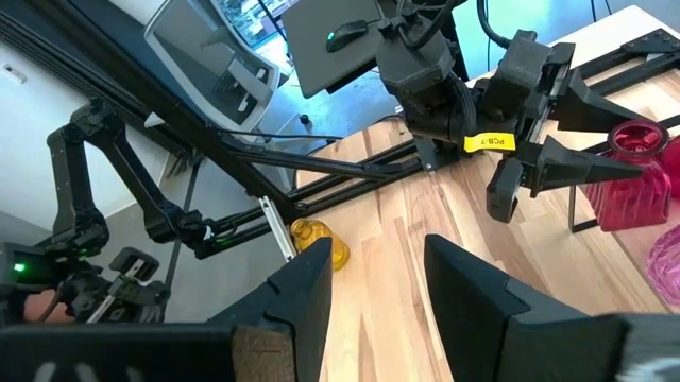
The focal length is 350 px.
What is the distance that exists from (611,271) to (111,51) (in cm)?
70.9

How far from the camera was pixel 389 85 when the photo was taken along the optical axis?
0.29 meters

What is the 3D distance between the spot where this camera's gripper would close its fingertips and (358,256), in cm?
53.9

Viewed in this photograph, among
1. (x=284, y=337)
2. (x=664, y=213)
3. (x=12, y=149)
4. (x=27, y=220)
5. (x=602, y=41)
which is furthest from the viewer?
(x=27, y=220)

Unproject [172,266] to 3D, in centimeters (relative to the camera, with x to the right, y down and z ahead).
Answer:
(-116.7, 50.6, 230.0)

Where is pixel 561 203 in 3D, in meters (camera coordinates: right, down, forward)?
(0.326, 0.018, 0.519)

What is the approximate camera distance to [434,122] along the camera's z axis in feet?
1.12

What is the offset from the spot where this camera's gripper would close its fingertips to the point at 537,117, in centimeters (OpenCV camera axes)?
(15.9, -8.5, 19.5)

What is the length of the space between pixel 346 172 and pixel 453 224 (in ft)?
0.71

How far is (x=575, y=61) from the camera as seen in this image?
640 mm

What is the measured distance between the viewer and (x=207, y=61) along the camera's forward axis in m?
1.66

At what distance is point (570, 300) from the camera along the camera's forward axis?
0.45 meters

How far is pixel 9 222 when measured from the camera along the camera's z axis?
3.09 metres

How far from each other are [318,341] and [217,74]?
1842mm

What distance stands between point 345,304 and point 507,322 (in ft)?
1.85

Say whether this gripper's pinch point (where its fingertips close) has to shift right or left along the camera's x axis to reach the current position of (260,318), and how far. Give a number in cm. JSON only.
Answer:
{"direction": "left", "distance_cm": 2.5}

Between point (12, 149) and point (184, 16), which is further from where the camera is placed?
point (12, 149)

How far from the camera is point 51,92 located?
246.0cm

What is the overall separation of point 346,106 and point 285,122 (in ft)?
1.54

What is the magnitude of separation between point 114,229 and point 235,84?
2.15 meters

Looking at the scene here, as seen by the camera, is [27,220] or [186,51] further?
[27,220]

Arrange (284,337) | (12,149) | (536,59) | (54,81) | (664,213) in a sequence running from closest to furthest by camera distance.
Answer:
(284,337) < (536,59) < (664,213) < (54,81) < (12,149)

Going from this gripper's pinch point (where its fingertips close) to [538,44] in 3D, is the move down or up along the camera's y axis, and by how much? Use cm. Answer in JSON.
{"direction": "up", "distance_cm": 13.7}

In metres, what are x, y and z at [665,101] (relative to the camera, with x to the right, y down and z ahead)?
(0.492, -0.139, 0.525)

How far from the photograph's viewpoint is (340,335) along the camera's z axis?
0.57 meters

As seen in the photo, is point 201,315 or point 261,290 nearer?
point 261,290

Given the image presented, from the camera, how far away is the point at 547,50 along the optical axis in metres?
0.27
